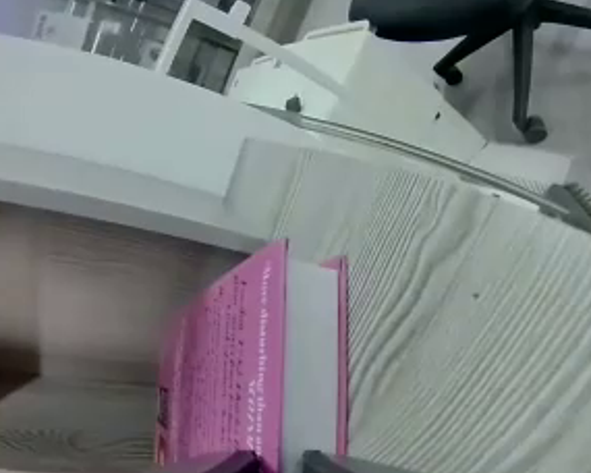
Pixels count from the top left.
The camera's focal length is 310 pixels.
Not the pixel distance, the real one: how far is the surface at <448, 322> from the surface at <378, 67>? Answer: 600 mm
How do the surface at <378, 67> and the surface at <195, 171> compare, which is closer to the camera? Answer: the surface at <195, 171>
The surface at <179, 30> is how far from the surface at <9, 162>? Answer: 276 mm
